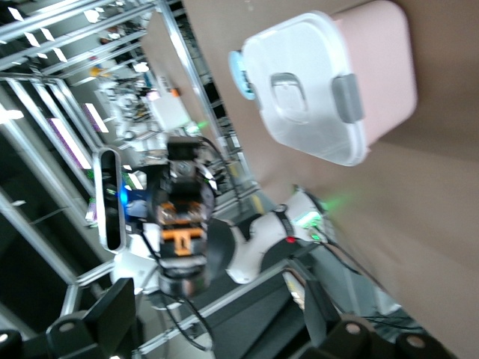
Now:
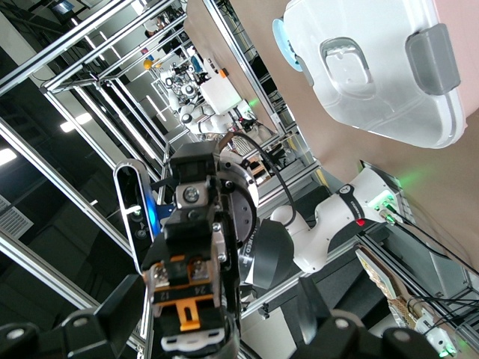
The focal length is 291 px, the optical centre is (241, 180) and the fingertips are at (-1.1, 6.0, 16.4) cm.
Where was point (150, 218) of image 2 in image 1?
[121, 200]
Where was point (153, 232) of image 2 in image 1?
[125, 213]
